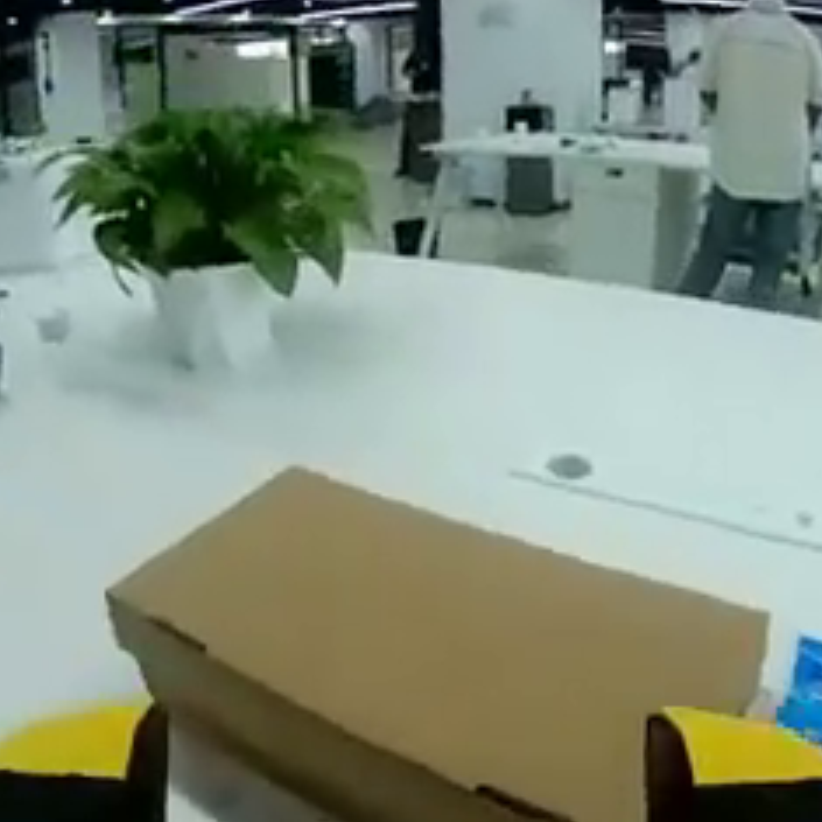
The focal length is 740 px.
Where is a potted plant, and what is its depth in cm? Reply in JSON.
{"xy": [215, 197], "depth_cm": 75.6}
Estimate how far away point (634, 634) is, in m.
0.308
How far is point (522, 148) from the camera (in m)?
3.453
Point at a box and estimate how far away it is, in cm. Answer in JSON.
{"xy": [449, 683], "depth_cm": 29.0}
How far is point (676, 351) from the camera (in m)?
0.874
